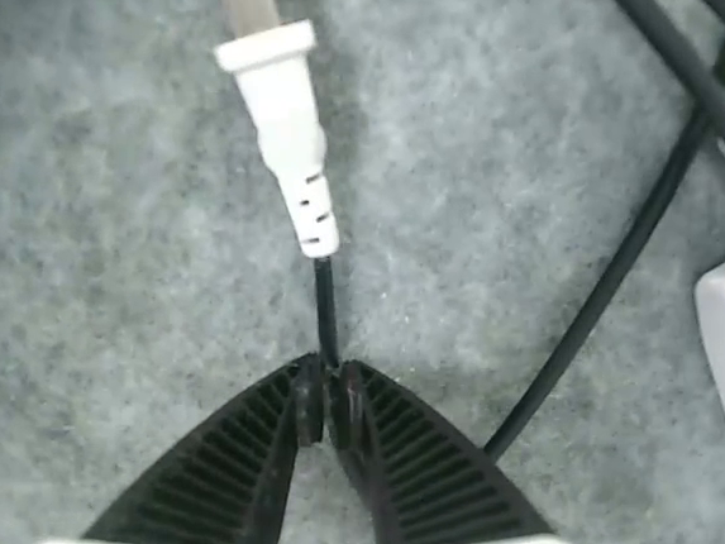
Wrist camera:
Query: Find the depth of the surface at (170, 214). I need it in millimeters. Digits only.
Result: 108
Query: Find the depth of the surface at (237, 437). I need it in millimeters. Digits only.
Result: 100
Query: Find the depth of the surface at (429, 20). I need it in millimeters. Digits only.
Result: 104
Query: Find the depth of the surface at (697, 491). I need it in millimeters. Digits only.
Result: 139
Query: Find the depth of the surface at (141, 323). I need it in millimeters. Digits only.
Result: 113
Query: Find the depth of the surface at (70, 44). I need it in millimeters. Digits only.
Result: 99
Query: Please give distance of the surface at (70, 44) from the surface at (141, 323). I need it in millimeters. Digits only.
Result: 51
